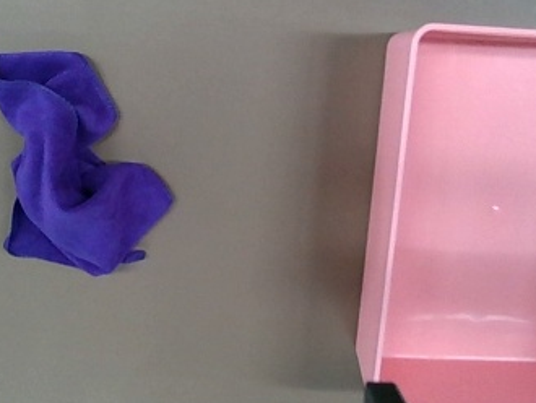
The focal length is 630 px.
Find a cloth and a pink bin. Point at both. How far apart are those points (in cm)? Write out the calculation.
Cloth: pixel (73, 184), depth: about 51.5 cm
Pink bin: pixel (385, 262), depth: about 47.7 cm
Offset in the image plane: about 25.3 cm
Depth offset = 51.5 - 47.7 = 3.8 cm
Distance = sqrt(offset in the image plane^2 + depth offset^2) = sqrt(25.3^2 + 3.8^2) = 25.6 cm
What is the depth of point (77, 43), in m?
0.52
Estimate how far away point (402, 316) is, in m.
0.58
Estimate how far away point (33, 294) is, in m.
0.58
